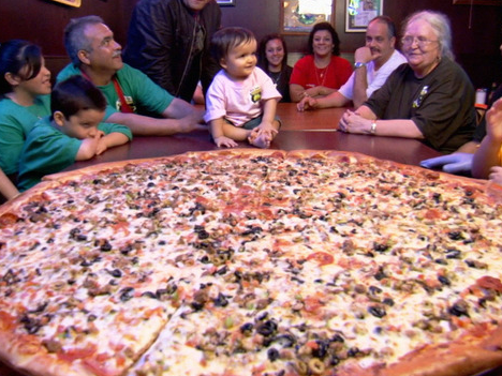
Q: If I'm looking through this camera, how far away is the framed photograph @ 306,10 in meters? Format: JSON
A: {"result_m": 3.95}
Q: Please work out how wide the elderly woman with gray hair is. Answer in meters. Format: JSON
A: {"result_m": 0.44}
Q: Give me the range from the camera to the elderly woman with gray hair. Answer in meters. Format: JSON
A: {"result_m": 1.92}
